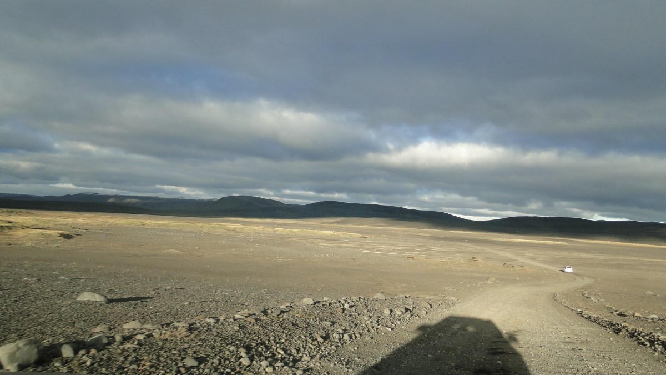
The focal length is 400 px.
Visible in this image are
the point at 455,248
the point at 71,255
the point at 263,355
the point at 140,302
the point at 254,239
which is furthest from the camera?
the point at 455,248

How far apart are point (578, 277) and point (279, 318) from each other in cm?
2425

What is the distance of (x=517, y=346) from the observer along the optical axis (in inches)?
320

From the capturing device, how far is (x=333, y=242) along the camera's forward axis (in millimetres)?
46375

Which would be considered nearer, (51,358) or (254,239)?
(51,358)

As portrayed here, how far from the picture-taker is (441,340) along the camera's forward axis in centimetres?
834

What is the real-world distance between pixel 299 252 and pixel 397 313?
20.3m

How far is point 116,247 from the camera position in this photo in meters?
25.2

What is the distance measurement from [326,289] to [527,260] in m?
29.7

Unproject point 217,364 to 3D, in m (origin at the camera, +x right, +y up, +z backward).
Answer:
(-1.73, -2.64, -5.96)

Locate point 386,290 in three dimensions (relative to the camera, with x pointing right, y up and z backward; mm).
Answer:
(2056, -3982, -15508)

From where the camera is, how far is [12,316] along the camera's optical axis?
25.2ft

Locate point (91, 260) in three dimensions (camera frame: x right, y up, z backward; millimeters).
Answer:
(-10937, -3315, -18094)

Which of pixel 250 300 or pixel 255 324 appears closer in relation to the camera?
pixel 255 324

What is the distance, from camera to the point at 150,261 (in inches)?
771

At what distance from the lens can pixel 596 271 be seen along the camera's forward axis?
30281 mm

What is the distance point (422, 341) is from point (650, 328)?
7336 millimetres

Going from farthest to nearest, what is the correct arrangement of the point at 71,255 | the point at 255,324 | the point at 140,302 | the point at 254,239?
the point at 254,239 > the point at 71,255 > the point at 140,302 > the point at 255,324

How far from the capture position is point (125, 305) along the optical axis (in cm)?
937

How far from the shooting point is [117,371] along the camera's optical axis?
539 cm

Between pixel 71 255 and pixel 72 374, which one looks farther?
pixel 71 255

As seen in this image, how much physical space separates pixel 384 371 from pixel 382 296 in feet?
21.8

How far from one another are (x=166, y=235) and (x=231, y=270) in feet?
77.2
